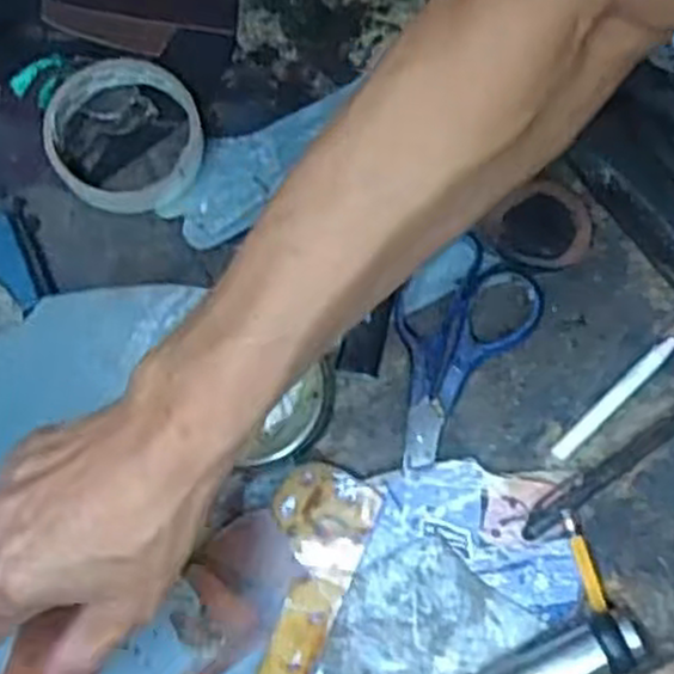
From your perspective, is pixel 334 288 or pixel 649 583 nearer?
pixel 334 288

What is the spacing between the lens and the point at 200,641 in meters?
0.459

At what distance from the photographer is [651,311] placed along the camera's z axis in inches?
18.87

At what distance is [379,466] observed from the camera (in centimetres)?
47.9

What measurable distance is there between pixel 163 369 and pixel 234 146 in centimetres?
23.2

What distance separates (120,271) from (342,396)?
152mm

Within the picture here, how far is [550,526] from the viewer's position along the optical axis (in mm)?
444

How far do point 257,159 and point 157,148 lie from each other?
6.4cm

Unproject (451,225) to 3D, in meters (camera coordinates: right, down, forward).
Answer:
(0.044, -0.043, 0.361)

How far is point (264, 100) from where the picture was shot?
0.577m

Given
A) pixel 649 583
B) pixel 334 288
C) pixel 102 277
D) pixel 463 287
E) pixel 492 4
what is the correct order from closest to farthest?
pixel 492 4 < pixel 334 288 < pixel 649 583 < pixel 463 287 < pixel 102 277

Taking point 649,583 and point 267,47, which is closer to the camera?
point 649,583

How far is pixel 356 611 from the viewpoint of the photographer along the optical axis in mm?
451

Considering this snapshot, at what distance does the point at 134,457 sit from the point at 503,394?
198mm

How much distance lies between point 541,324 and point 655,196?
0.091 meters

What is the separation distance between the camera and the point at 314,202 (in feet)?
1.155

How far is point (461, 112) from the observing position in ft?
1.108

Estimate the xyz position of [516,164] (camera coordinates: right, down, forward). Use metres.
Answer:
(0.068, -0.065, 0.352)

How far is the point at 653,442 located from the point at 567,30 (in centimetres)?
22.3

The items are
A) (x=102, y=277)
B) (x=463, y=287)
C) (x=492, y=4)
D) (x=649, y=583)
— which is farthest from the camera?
(x=102, y=277)

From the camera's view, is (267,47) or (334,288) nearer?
(334,288)

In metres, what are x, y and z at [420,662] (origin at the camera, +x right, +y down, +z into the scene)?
(0.040, 0.155, 0.444)

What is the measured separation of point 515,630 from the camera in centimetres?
44.0
